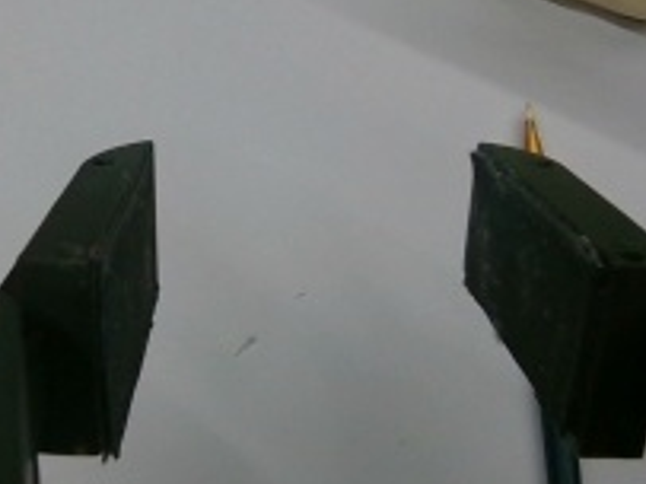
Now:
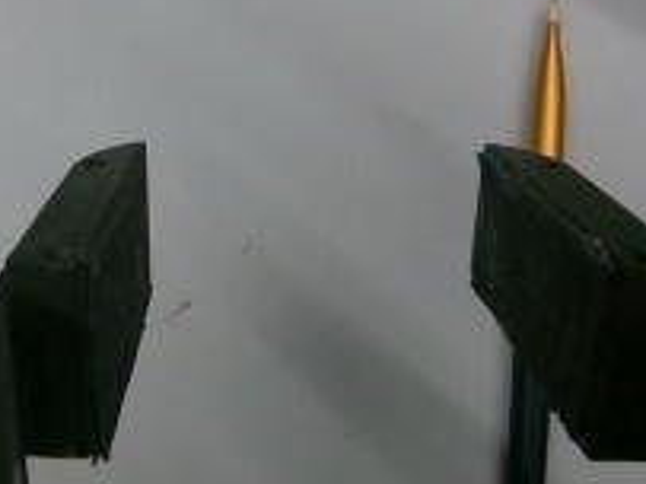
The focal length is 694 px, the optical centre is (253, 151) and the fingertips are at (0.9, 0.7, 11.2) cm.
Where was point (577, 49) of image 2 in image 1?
[550, 141]
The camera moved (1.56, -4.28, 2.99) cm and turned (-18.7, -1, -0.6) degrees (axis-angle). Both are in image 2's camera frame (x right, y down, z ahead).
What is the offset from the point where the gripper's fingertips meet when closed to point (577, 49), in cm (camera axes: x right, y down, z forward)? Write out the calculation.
Match in image 1: (550, 141)
Lens distortion: small
With the camera's turn undone = (550, 141) rotated by (18.7, 1, 0.6) degrees = (584, -93)
Shift in y = -93 - 49 = -142 px
Pixels from centre = -93 - 151 = -244 px
Depth = (focal length * move down - pixels from centre * move ahead) / shift = (694 * (-4.28) - (-244) * 2.99) / (-142) = (-2970.32 - (-729.56)) / (-142) = -2240.76 / (-142) = 15.8 cm
Right of the camera = (x - centre x) * depth / focal length = (577 - 253) * 15.8 / 694 = 7.4 cm
Down from the camera = (y - centre y) * depth / focal length = (49 - 151) * 15.8 / 694 = -2.3 cm
From the fingertips = (right, down, depth) - fingertips = (7.4, -2.3, 15.8) - (0.9, 0.7, 11.2) = (6.5, -3.0, 4.6) cm
Between the fingers? no
